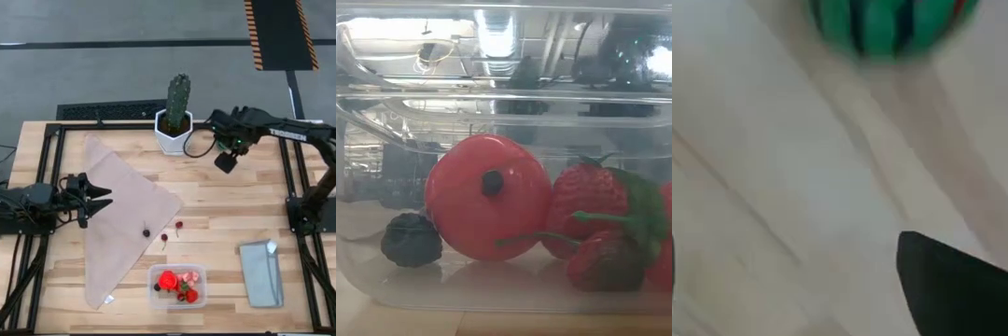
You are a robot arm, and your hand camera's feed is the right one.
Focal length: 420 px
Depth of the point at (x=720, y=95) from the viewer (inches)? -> 7.1 in.
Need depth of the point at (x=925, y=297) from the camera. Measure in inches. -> 3.9 in.
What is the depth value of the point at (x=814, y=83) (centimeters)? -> 19.5 cm.
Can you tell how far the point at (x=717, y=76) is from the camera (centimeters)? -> 17.8 cm.
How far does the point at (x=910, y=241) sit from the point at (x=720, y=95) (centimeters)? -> 11.2 cm.
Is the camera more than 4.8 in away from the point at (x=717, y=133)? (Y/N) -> Y.
